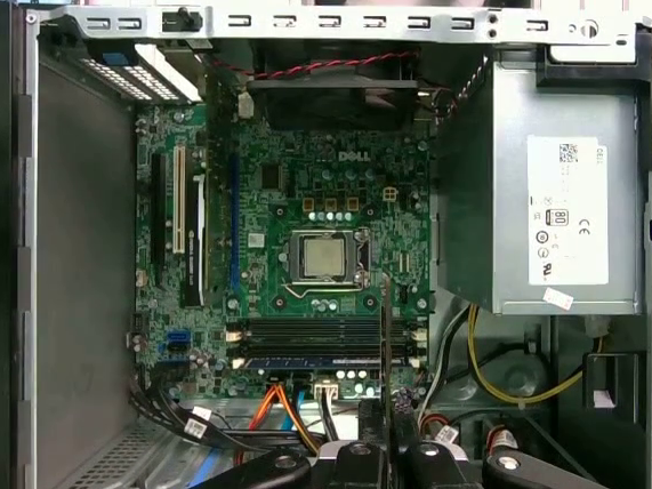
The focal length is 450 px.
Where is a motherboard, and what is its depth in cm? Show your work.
Position in the image: (273, 234)
Endpoints: (137, 243), (429, 243)
Apparent span = 429 − 137 = 292 px
Real span ≈ 24.3 cm
Depth = focal length × real span / apparent span = 450 × 24.3 / 292 = 37.4 cm
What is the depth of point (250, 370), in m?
0.37
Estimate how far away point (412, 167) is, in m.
0.38
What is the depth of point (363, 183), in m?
0.38
